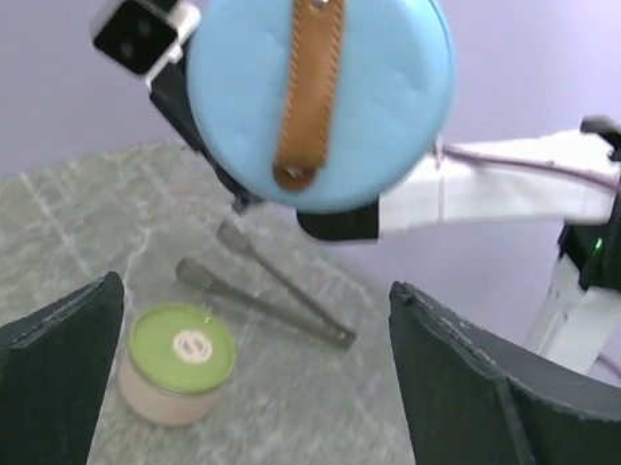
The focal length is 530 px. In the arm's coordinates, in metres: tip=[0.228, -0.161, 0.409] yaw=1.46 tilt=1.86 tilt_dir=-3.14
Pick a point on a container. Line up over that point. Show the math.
Container: at (180, 358)
Where the gripper would land: below the picture
Gap right in the picture ~ 0.020 m
Gap up in the picture ~ 0.269 m
Picture right, in the arm's axes = (cos(yaw), sin(yaw)) = (cos(1.46), sin(1.46)) = (0.111, 0.994)
Picture up, in the arm's axes = (-sin(yaw), cos(yaw)) = (-0.994, 0.111)
Move = gap right * picture right + gap up * picture up = 0.020 * (0.111, 0.994) + 0.269 * (-0.994, 0.111) = (-0.265, 0.050) m
Goal = tip + move = (0.228, -0.161) + (-0.265, 0.050) = (-0.037, -0.111) m
Length of the move = sqrt((-0.265)**2 + 0.050**2) = 0.270 m
Already lined up (within 0.02 m)? 0.270 >= 0.02, so no
